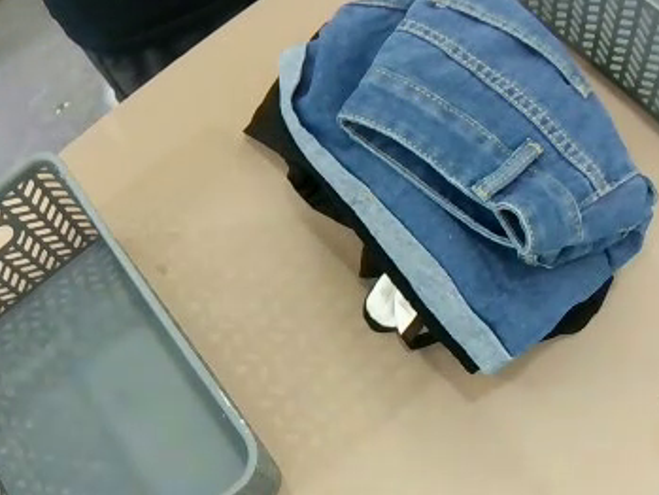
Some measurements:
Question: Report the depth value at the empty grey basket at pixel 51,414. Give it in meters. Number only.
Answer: 0.523

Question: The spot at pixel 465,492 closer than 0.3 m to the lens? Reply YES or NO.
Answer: NO.

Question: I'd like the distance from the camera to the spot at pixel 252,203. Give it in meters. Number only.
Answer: 0.587

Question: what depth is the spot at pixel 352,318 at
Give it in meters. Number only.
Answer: 0.529

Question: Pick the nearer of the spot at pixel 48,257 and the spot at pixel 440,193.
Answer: spot at pixel 440,193

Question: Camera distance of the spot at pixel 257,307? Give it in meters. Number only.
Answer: 0.544

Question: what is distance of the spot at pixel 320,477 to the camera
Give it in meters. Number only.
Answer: 0.480

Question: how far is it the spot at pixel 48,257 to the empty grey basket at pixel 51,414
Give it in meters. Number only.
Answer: 0.138

